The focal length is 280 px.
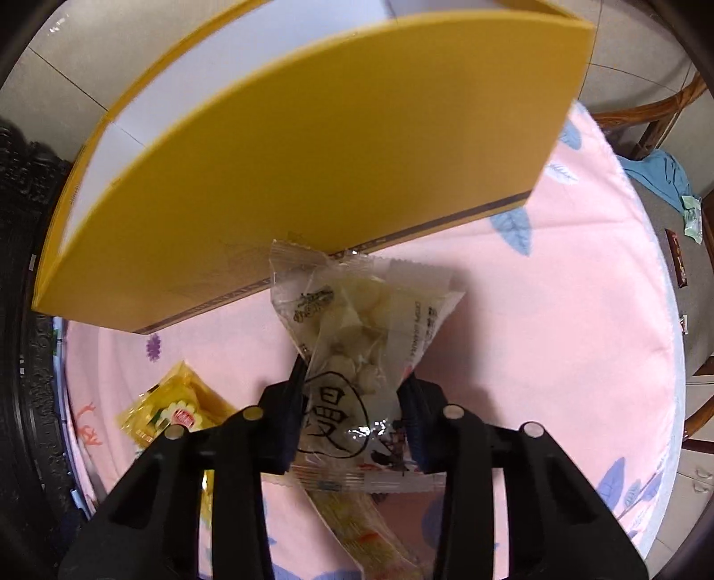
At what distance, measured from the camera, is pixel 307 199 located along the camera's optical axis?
0.308ft

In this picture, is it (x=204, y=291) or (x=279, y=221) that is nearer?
(x=279, y=221)

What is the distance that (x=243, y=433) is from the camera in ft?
0.221

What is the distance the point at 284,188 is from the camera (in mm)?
85

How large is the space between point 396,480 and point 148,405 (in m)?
0.164

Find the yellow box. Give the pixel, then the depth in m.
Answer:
[313,165], 0.078 m

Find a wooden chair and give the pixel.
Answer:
[647, 112]

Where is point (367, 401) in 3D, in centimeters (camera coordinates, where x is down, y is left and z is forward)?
(4.0, -0.5, 9.6)

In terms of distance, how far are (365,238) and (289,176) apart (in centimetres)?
6.2

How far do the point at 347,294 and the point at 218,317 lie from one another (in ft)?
0.390

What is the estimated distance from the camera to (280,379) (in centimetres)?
15.6

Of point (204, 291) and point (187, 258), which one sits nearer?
point (187, 258)

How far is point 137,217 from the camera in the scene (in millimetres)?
71

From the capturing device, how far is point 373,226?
0.412 ft

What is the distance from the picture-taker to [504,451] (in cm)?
6.4

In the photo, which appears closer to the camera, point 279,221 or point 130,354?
point 279,221

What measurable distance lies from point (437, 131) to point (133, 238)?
116 millimetres

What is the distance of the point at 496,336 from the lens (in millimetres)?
128

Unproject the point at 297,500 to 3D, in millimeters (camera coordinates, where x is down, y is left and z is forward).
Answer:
(131, 36, 134)
